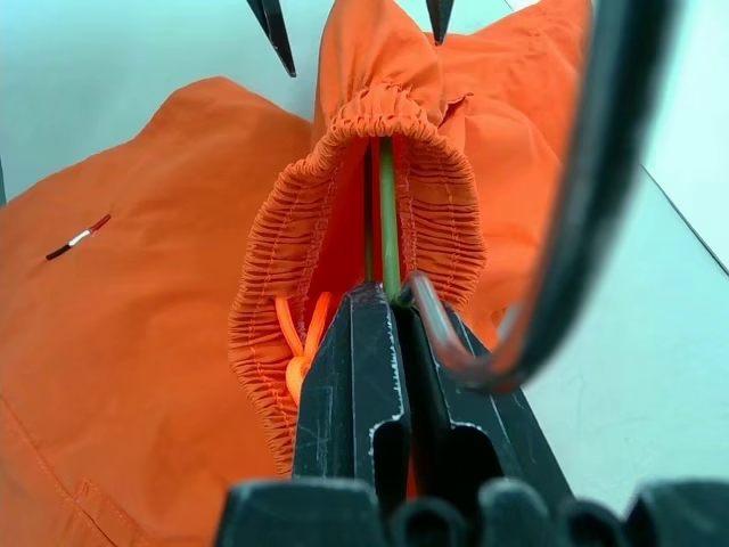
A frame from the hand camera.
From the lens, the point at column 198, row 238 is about 10.1 inches away.
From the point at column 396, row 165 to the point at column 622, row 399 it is 7.8 inches.
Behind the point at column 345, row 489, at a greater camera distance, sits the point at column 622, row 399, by 7.3 inches.
